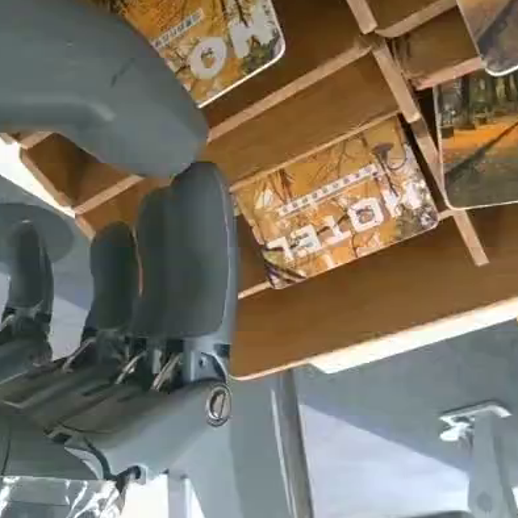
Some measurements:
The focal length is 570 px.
Could you tell me the width of the orange-patterned card at pixel (339, 204)?
Answer: Looks like 0.036 meters.
The length of the orange-patterned card at pixel (339, 204) is what?
Answer: around 0.053 meters
